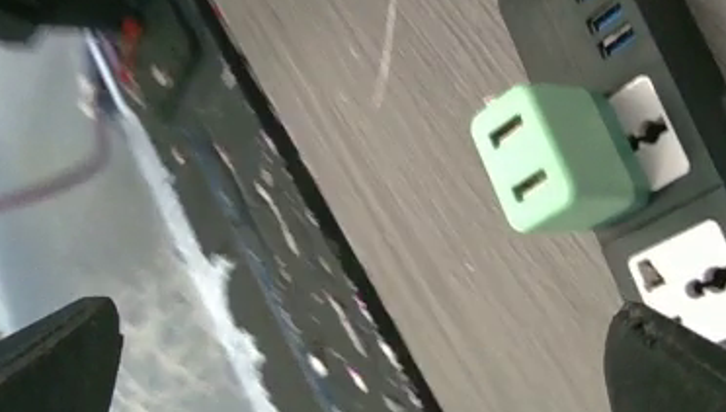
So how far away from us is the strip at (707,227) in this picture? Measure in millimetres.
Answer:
249 mm
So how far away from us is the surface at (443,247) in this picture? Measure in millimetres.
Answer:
378 mm
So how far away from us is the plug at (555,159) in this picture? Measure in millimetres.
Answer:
235 mm
